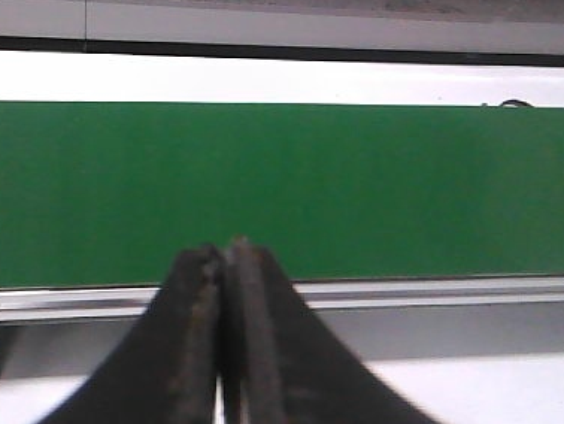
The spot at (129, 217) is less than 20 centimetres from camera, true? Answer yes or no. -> no
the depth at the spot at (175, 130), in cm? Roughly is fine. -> It's about 45 centimetres away.
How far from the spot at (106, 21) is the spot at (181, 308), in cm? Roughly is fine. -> Estimated: 55 centimetres.
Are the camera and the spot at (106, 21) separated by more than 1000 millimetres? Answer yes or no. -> no
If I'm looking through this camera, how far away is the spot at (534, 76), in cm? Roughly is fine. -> 70 centimetres.
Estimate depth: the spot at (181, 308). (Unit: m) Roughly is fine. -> I'd say 0.10 metres.
